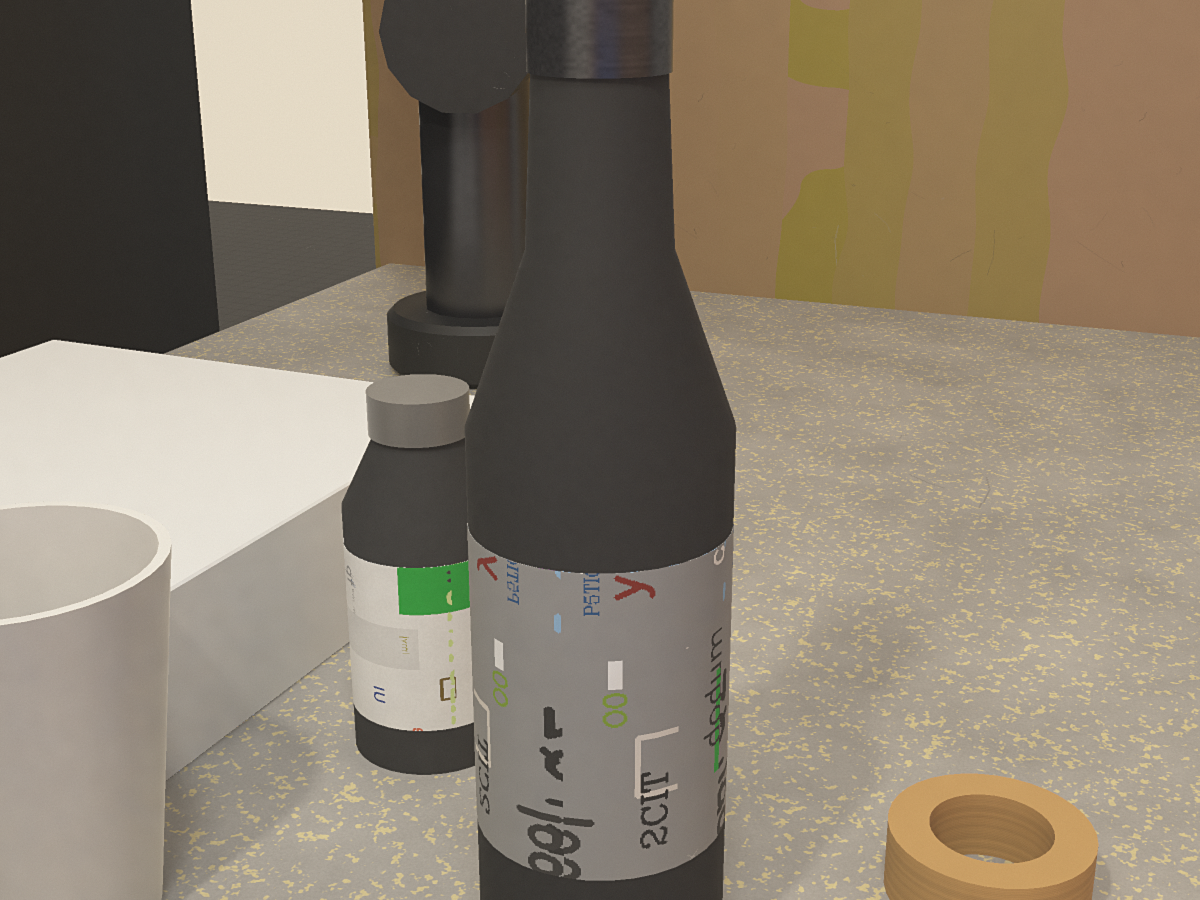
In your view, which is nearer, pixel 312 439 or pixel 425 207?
pixel 312 439

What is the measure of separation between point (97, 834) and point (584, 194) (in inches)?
7.63

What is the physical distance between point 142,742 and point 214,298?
90.0 cm

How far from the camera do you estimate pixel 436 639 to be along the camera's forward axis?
17.56 inches

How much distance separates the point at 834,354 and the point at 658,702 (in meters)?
0.591

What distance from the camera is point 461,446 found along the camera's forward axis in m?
0.444

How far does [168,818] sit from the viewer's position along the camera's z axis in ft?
1.439

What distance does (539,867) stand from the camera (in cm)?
34.6

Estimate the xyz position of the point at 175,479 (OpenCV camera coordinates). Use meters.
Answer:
(-0.148, 0.010, 0.532)

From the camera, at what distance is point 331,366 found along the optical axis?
87.6cm

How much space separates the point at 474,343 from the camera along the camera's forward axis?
2.693 ft

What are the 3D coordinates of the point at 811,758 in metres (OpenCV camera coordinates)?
(0.065, 0.095, 0.469)

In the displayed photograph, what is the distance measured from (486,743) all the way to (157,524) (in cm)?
10.5

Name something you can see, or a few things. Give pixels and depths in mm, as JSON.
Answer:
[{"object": "bottle", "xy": [411, 579], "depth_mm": 439}]

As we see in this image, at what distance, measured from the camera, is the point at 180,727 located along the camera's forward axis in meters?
0.459

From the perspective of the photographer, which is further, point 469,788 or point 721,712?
point 469,788

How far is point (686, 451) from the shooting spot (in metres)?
0.316
